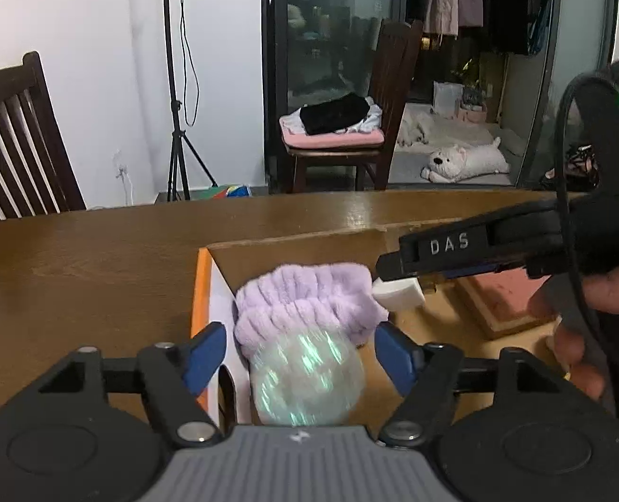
- depth reading for pixel (72, 94): 0.82 meters
- depth reading for pixel (429, 103): 3.16 meters
- depth reading for pixel (333, 144): 1.30 meters
- depth reading for pixel (445, 22): 2.19 meters
